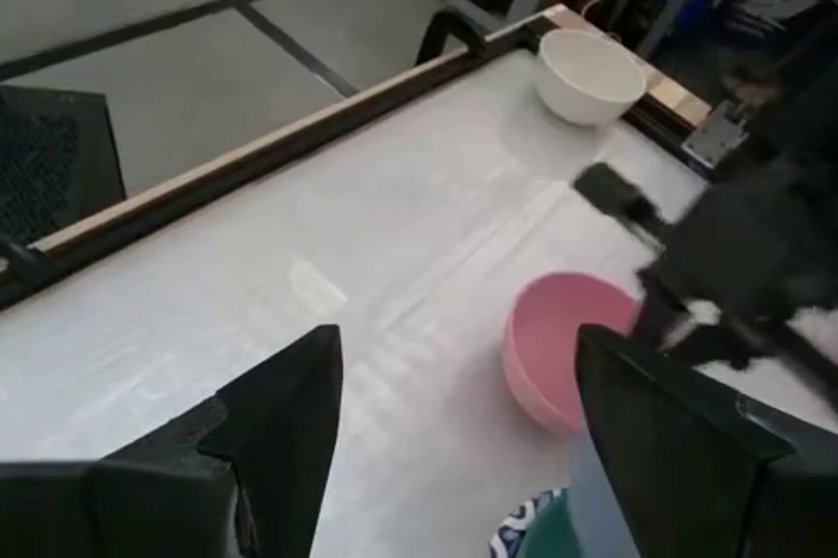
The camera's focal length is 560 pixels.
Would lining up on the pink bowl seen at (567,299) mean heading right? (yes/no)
yes
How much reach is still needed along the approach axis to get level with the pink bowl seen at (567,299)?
37.4cm
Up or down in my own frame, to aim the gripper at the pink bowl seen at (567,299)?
down
